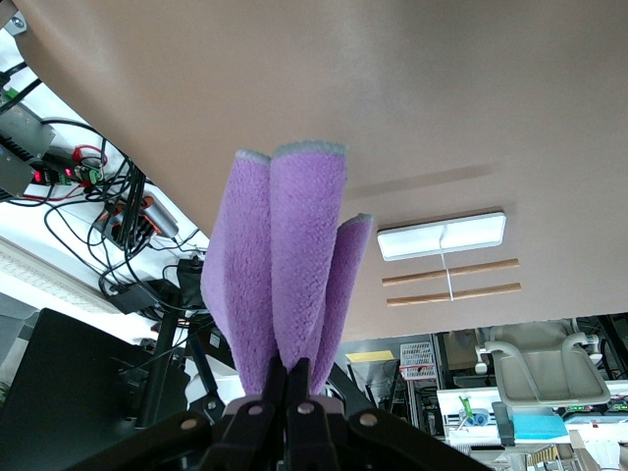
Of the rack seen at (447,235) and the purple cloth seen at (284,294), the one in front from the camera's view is the purple cloth.
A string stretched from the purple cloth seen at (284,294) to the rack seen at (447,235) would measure 58.2 centimeters.
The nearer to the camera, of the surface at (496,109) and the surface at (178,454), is the surface at (178,454).
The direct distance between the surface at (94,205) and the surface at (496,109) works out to 68.7 centimeters.
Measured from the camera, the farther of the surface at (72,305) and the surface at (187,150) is the surface at (72,305).
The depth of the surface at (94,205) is 70.3 centimeters.
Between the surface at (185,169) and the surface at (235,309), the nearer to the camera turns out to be the surface at (235,309).
